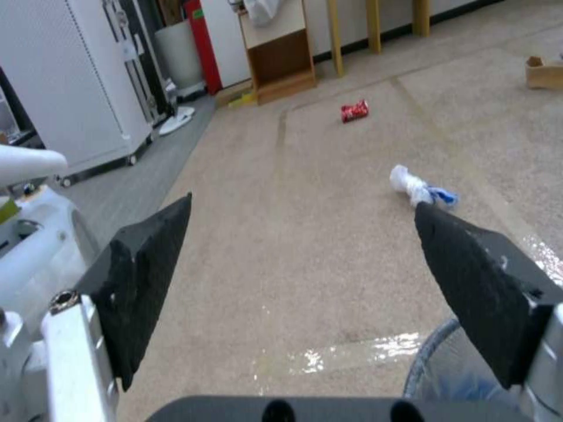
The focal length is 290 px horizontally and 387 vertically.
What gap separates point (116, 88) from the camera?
1721 mm

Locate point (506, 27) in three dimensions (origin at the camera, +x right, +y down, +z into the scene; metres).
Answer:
(1.265, -0.768, 1.583)

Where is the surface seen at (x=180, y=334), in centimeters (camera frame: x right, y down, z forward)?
(-25.3, 23.5, 72.3)

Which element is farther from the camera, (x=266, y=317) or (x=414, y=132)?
(x=414, y=132)

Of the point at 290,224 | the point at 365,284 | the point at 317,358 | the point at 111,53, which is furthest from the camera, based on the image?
the point at 111,53

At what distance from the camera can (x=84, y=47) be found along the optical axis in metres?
1.529

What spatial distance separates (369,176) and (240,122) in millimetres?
1000

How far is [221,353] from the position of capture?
0.650m

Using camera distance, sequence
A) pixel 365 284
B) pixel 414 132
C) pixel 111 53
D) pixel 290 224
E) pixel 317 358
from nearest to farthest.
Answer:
pixel 317 358
pixel 365 284
pixel 290 224
pixel 414 132
pixel 111 53

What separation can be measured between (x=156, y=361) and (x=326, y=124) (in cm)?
103.6

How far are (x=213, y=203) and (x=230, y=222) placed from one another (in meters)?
0.168

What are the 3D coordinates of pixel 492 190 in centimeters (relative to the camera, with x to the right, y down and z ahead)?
(56.9, -4.1, 76.3)

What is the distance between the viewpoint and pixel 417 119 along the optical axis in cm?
114.9

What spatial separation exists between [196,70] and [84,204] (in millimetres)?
1348

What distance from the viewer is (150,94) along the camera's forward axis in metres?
2.224

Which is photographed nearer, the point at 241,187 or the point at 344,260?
the point at 344,260

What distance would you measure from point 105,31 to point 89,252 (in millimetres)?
1242

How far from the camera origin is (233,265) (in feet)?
2.794

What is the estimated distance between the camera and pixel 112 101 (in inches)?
65.33

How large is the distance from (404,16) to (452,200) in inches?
68.48

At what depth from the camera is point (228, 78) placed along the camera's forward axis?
92.33 inches

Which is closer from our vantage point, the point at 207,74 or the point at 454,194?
the point at 454,194

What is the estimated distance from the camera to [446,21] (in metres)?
2.013
